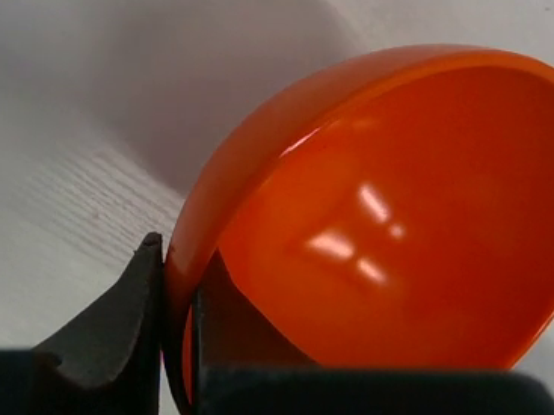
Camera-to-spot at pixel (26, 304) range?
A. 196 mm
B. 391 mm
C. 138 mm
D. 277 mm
A.
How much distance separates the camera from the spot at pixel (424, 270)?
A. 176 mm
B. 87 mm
A.
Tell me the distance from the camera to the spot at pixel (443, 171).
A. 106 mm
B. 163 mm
B.
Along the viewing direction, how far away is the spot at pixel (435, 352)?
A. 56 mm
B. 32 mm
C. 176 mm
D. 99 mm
C.
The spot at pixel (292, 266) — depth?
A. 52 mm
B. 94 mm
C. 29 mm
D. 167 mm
D.
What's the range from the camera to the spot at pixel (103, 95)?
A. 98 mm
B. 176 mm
B.
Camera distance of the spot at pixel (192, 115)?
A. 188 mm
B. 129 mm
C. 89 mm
A.
